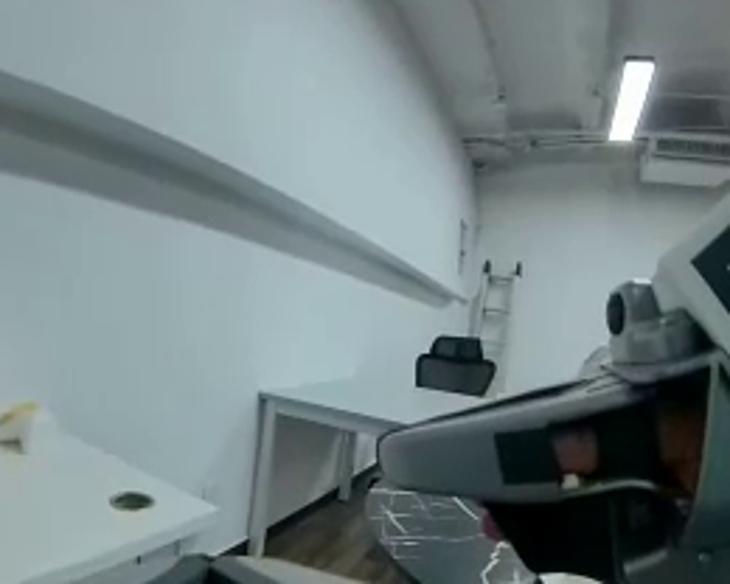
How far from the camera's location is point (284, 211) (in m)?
1.674

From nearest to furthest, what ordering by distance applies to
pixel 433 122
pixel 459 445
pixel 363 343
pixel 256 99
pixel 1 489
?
pixel 459 445 < pixel 1 489 < pixel 256 99 < pixel 363 343 < pixel 433 122

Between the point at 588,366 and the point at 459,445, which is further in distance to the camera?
the point at 588,366

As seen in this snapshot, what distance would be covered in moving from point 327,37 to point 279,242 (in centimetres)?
95.3

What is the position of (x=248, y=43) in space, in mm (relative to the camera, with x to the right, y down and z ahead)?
(-322, -819, 1275)

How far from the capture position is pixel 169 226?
1148 mm

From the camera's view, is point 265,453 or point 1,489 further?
point 265,453

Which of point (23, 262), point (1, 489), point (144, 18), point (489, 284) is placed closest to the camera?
point (1, 489)

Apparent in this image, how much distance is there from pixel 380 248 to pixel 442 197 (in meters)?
1.437

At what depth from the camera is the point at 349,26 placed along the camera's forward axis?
2.035m

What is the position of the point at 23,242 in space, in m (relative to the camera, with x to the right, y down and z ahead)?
(-0.726, -0.137, 0.727)

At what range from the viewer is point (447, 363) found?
9.334 feet

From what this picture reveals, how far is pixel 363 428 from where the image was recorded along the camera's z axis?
1.422 m

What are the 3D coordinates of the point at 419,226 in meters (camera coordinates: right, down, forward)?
(0.370, -0.440, 2.982)

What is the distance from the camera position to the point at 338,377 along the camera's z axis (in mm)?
2232

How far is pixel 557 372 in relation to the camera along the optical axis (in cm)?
448.3

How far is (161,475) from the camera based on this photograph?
3.595 ft

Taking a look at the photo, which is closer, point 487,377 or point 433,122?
point 487,377

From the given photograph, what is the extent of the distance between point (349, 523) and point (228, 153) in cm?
181.8

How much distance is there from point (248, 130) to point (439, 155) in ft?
8.307

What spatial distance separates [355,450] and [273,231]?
54.50 inches

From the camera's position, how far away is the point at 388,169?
243.0 cm

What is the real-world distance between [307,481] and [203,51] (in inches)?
73.26
